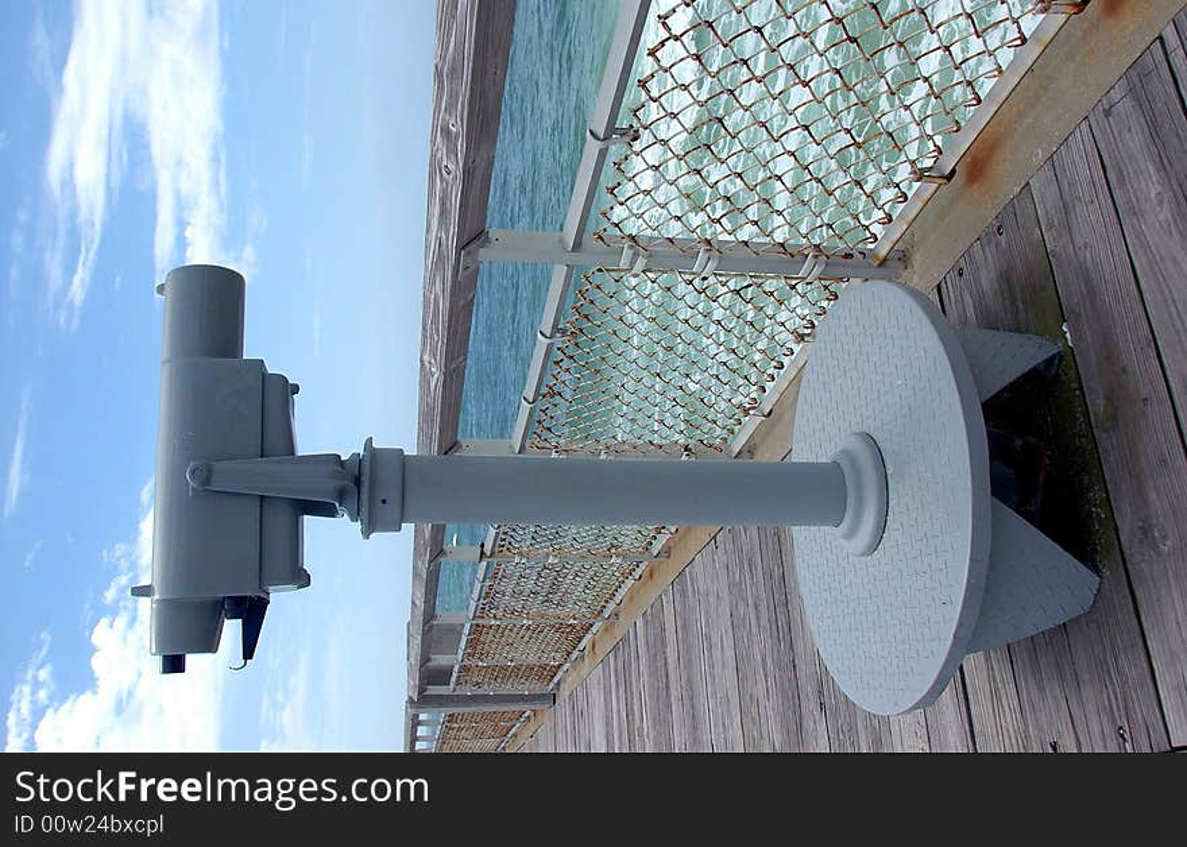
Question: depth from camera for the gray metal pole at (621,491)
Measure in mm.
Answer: around 2517mm

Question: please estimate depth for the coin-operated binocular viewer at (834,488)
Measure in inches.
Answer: around 105.4in

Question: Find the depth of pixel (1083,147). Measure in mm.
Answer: around 2607mm

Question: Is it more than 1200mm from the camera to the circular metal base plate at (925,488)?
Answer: yes

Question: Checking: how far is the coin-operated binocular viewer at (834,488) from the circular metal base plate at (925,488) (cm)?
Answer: around 21.1cm

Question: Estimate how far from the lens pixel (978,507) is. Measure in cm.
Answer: around 239.3cm

